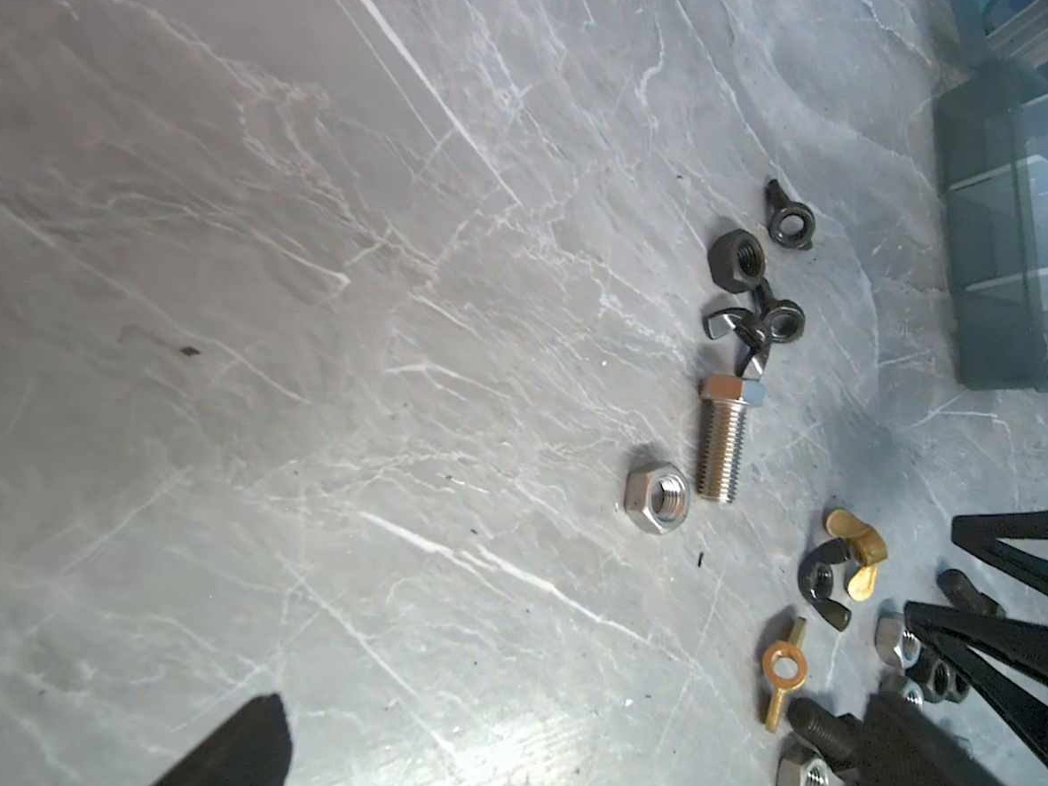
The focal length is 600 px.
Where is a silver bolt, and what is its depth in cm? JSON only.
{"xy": [731, 393], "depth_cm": 24.6}
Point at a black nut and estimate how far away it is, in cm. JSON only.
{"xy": [736, 252], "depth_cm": 26.6}
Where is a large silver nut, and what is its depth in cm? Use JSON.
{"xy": [660, 489], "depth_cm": 23.8}
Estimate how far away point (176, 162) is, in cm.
16.0
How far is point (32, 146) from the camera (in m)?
0.14
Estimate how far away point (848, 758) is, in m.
0.28
